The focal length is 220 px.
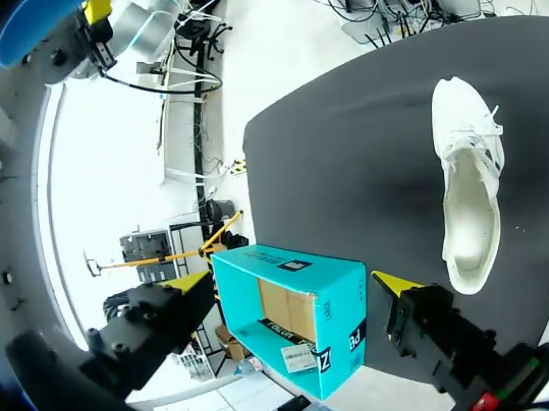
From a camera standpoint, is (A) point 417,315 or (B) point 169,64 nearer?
(A) point 417,315

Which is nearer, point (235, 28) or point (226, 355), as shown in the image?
point (235, 28)

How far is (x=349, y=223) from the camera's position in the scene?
1.334 ft

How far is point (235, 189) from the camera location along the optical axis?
2.374m

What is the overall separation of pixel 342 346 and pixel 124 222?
9.527ft

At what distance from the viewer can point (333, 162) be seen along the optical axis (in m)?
0.422

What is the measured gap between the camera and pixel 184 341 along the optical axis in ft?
0.233

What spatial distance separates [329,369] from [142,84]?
12.146 feet

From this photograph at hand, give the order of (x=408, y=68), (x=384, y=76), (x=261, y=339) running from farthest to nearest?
(x=261, y=339) → (x=384, y=76) → (x=408, y=68)

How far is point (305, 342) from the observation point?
0.525m

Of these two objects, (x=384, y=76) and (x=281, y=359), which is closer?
(x=384, y=76)

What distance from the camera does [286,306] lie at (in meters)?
0.594

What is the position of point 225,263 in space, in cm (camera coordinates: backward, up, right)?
(-62.8, -17.9, -15.1)

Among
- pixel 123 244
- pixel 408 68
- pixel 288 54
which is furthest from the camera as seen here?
pixel 123 244

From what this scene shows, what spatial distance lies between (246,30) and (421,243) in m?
2.811

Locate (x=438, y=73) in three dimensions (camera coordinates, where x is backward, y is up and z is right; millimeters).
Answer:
(-219, 213, 260)

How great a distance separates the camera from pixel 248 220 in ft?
7.293

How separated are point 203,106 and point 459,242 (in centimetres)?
358.6

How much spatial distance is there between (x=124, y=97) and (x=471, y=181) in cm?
359.0

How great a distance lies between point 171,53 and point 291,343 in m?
3.341

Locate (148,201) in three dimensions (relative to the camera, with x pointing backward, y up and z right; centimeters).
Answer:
(-257.0, 3.3, -173.0)

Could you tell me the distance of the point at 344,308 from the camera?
33.3 cm

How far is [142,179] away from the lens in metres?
2.520
